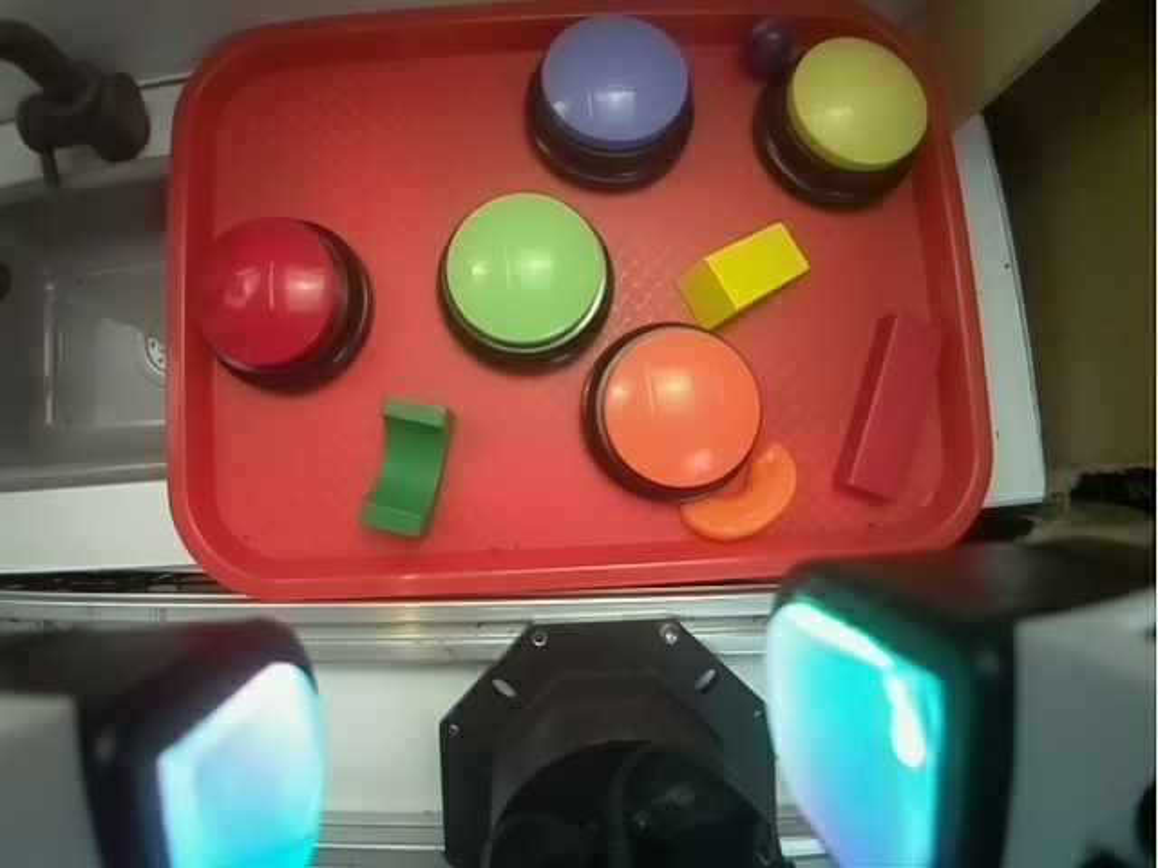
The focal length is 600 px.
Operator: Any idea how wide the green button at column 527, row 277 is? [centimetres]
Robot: Just about 8 cm.
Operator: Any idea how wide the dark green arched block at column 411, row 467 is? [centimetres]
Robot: Just about 3 cm.
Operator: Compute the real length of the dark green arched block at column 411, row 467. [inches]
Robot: I'd guess 2 in.
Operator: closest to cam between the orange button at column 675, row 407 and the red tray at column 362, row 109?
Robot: The closer one is the orange button.
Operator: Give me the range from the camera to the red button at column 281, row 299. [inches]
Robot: Somewhere near 11 in.
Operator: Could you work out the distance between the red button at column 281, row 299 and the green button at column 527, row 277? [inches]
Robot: Straight line: 4 in.
